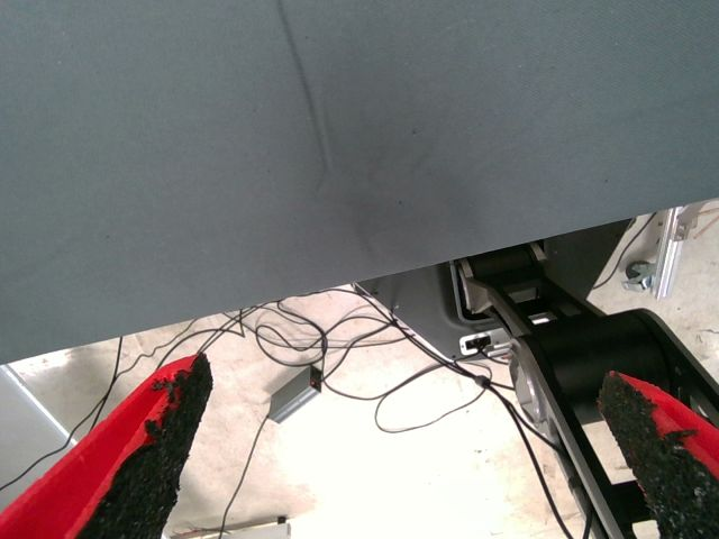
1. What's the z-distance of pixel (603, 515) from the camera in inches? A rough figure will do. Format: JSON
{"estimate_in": 15}
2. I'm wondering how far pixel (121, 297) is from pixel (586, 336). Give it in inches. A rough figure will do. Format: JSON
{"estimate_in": 20}
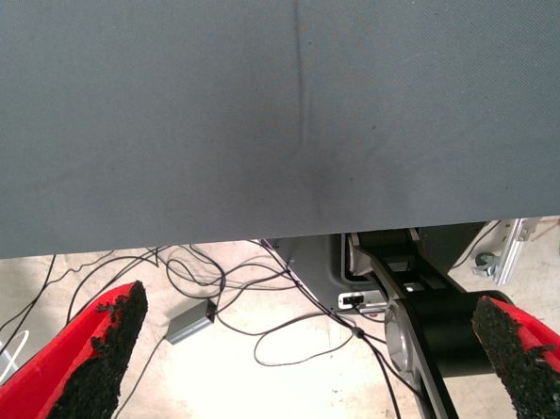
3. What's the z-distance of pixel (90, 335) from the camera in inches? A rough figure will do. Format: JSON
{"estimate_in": 3}
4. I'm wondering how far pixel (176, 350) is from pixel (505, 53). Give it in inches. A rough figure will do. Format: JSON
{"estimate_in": 60}
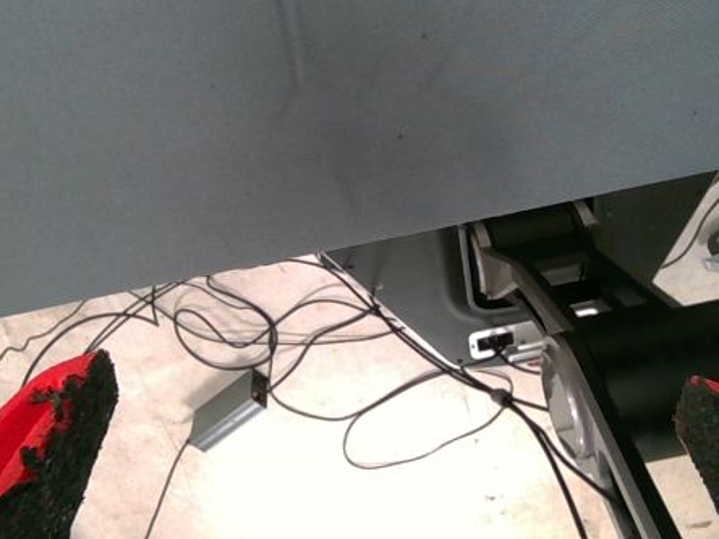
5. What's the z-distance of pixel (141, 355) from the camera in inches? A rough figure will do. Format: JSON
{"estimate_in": 52}
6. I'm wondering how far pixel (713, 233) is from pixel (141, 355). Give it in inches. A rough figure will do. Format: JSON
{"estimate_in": 46}
